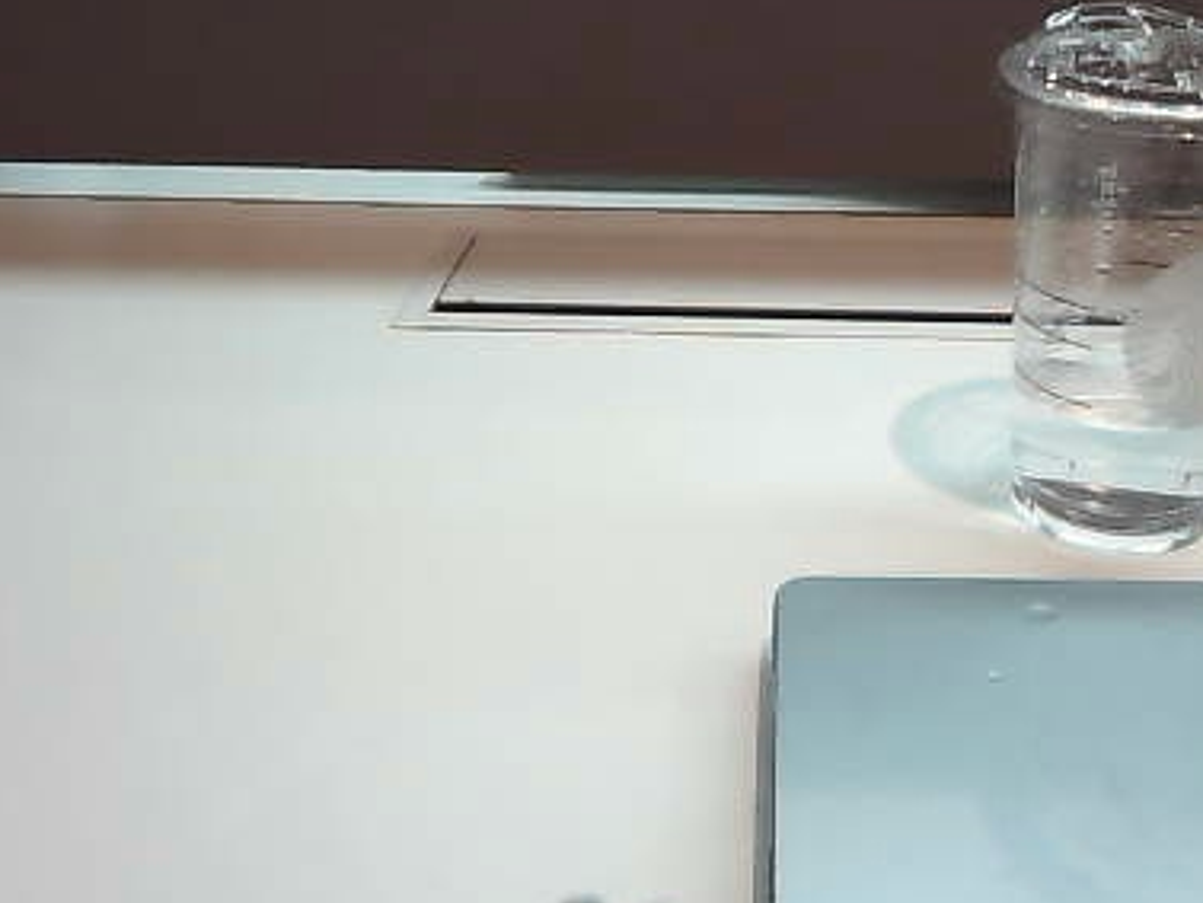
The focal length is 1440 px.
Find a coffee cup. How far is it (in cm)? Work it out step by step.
Position in the image: (1166, 282)
Edge pixels: (1034, 526), (1190, 19)
Span in pixels = sqrt((1190 - 1034)^2 + (526 - 19)^2) = 530 px
Actual span ≈ 16.4 cm
Distance = focal length * actual span / span in pixels = 1440 * 16.4 / 530 = 44.6 cm
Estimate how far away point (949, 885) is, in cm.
30.2
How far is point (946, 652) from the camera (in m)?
0.374
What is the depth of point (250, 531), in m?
0.464
